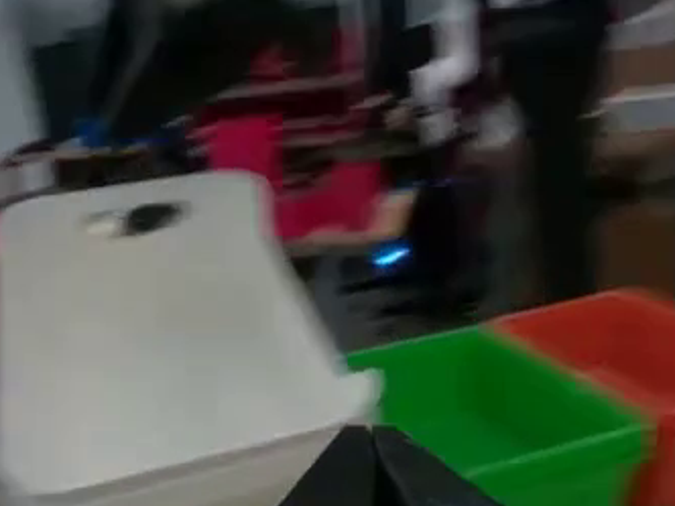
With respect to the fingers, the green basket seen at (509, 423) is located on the right.
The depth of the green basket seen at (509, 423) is 15.3 inches.
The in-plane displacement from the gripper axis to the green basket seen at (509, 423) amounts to 4.0 inches to the right and 4.7 inches down.
